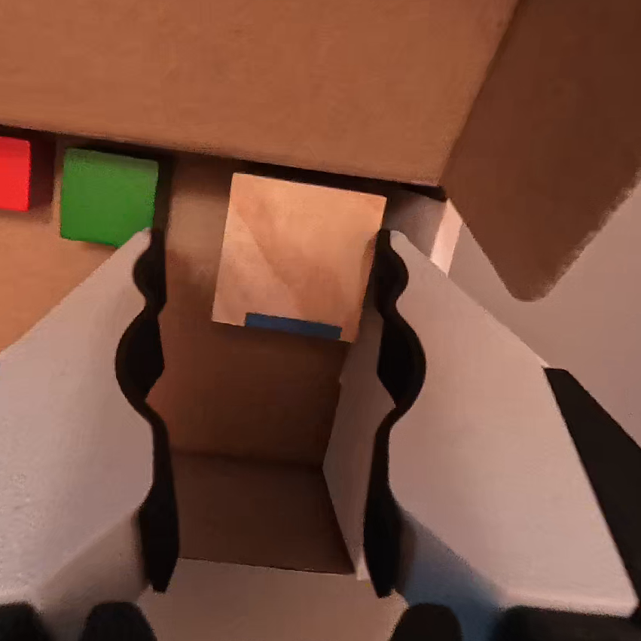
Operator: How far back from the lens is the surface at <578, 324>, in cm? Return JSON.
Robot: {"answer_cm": 21}
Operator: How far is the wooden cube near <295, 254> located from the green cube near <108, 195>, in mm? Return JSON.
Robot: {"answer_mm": 52}
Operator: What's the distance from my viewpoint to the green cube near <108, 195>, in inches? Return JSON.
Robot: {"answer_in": 6}
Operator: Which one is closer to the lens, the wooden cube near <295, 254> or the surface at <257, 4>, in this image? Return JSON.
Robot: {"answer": "surface at <257, 4>"}
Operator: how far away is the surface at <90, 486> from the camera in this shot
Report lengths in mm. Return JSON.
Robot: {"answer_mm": 72}
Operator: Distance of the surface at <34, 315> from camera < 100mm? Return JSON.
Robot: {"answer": false}
